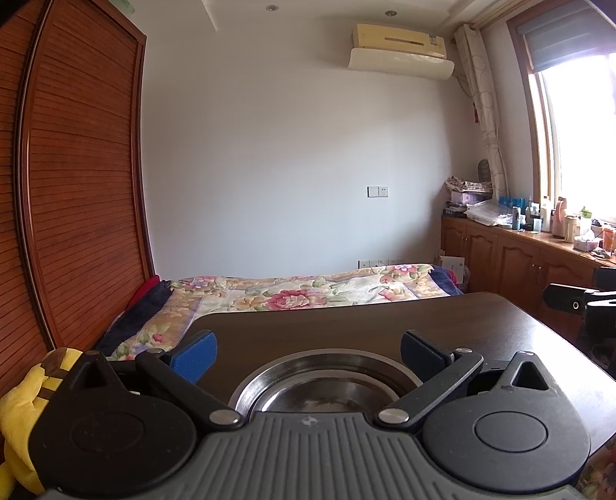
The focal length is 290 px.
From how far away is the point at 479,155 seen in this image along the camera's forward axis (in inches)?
83.67

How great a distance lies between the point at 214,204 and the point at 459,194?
192.5cm

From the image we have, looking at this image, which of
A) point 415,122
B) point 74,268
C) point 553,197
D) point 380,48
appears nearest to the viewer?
point 74,268

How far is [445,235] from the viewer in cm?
224.4

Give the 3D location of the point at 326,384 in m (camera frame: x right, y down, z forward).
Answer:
(0.014, 0.115, 0.269)

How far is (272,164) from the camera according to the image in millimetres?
2071

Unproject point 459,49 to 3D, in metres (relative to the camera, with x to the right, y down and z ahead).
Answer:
(1.279, -1.888, 1.682)

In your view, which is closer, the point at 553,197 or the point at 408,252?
the point at 553,197

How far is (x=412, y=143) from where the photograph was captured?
6.847 ft

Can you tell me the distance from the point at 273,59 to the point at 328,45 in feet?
1.52

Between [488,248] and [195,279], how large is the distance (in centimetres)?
184.3

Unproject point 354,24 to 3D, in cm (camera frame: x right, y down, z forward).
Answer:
(35.7, -206.5, 175.1)

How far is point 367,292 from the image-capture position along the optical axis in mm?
1335

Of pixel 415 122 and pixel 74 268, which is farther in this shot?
pixel 415 122

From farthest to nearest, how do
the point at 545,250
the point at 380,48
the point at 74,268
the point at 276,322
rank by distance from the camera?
the point at 380,48
the point at 545,250
the point at 74,268
the point at 276,322

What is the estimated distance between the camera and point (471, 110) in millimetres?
2008

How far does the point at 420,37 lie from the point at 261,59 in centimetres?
132.8

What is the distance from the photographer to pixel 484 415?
0.05m

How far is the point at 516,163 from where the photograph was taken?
1.64 meters

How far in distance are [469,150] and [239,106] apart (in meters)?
1.98

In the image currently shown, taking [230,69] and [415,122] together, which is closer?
[230,69]

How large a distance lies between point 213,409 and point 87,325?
3.306 feet

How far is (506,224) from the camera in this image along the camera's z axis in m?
1.54
